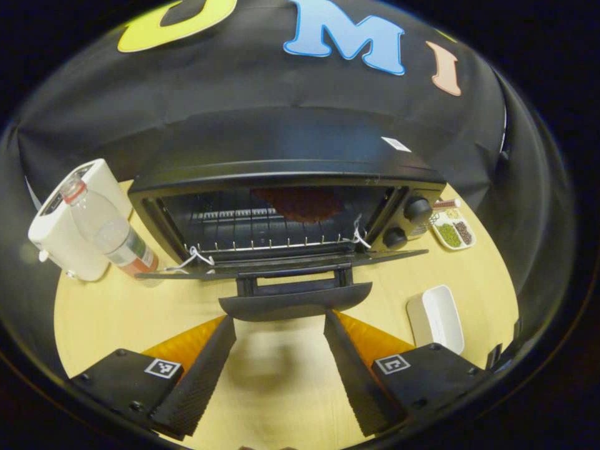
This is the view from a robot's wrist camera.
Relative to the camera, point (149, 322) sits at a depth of 185 millimetres.
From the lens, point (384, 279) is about 279 millimetres away.
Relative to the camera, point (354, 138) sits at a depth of 196 millimetres.
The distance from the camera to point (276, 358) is 188 millimetres.
